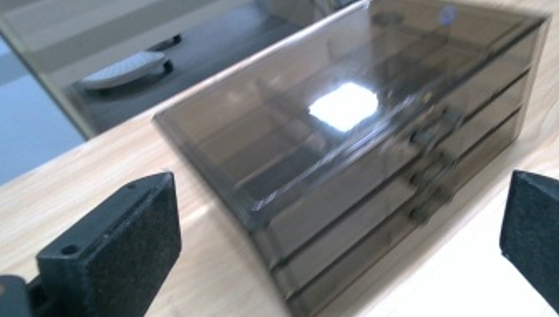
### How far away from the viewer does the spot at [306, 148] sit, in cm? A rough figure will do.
approximately 18 centimetres

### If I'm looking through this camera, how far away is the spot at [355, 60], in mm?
approximately 241 millimetres

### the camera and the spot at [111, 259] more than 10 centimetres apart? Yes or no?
no

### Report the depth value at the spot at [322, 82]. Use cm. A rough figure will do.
approximately 23 centimetres

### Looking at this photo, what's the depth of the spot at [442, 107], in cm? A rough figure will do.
approximately 20 centimetres

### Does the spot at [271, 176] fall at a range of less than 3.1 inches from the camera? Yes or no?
no

